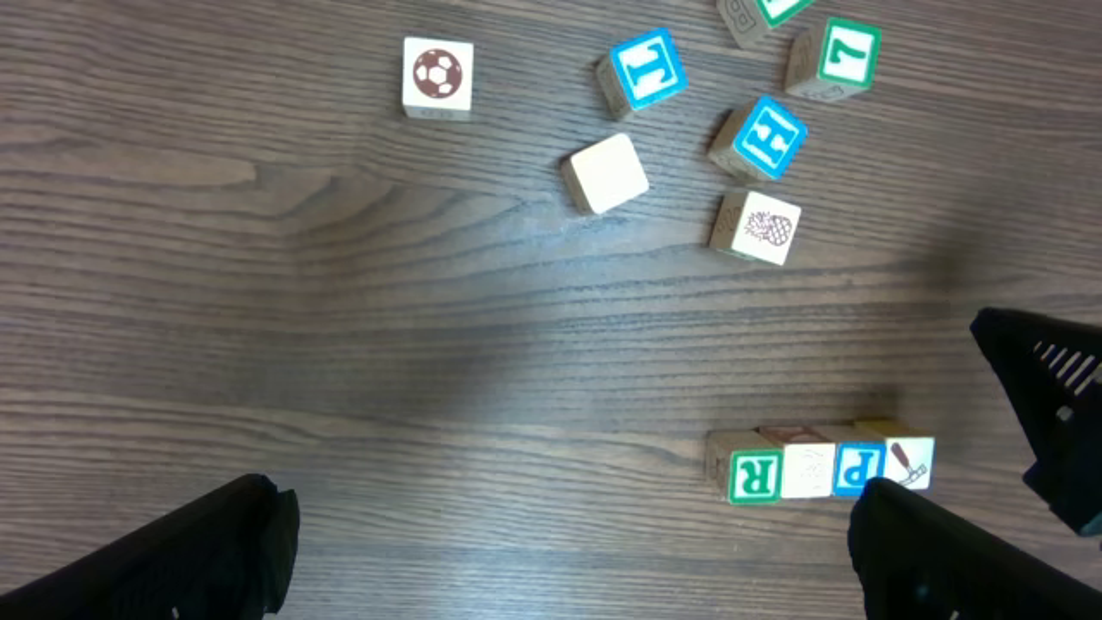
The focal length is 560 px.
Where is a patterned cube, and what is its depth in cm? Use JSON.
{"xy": [641, 71], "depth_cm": 26.1}
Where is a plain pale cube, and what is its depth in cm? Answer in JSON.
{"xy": [603, 169], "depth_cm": 26.4}
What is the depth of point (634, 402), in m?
0.314
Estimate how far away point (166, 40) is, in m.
0.258
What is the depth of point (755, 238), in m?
0.280
